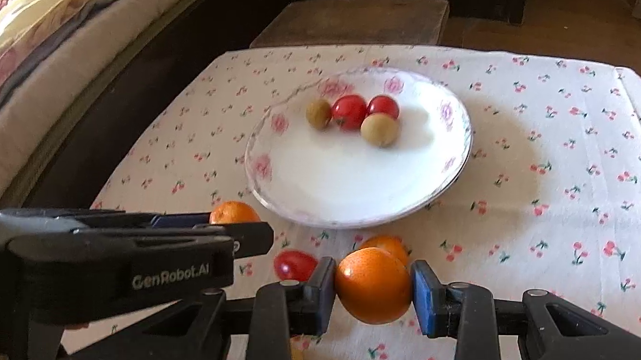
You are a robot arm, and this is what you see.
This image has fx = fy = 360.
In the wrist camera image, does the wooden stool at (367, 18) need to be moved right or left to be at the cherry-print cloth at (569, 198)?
right
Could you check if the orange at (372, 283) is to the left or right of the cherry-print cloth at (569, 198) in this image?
left
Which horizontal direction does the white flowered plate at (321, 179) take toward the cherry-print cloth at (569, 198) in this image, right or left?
right
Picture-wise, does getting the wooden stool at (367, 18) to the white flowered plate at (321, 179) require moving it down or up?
down
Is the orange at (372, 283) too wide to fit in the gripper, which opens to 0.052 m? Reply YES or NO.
NO
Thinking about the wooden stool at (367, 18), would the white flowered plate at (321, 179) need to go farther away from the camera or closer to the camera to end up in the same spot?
farther
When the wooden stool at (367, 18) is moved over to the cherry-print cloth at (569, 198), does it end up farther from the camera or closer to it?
closer
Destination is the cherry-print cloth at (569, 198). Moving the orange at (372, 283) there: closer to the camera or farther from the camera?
farther
